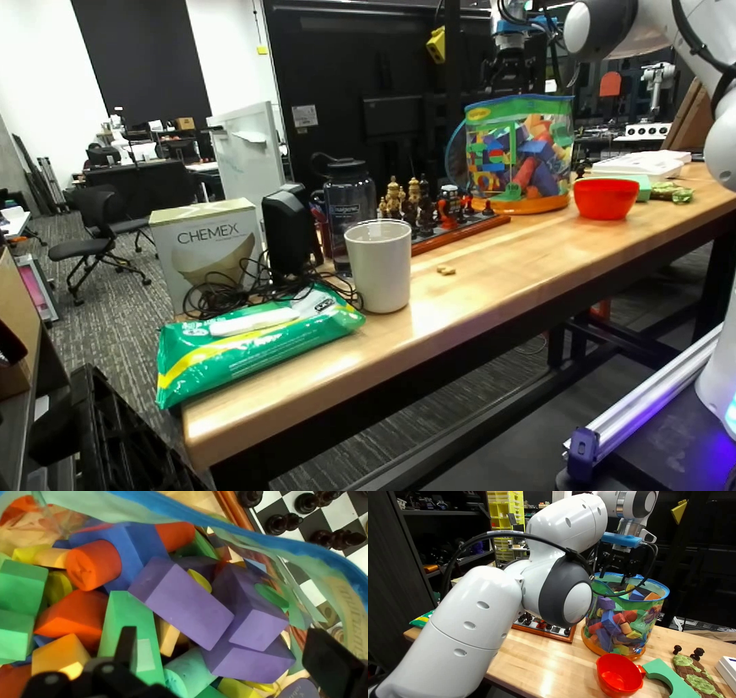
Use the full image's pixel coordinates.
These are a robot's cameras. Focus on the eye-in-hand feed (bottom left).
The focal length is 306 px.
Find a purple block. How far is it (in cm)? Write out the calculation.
Location: (184, 602)
Endpoints: (142, 568), (223, 633)
Size in the image = √((223 − 142)² + (633 − 568)²) = 104 px
Actual size ≈ 8.2 cm
Distance = focal length × actual size / size in the image = 306 × 8.2 / 104 = 24.1 cm
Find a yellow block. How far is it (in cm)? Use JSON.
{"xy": [244, 694], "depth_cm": 28.4}
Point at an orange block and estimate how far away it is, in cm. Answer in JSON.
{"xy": [60, 654], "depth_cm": 24.1}
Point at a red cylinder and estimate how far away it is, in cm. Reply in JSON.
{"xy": [93, 565], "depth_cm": 24.0}
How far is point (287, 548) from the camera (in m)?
0.143
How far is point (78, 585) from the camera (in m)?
0.260
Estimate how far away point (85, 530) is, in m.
0.262
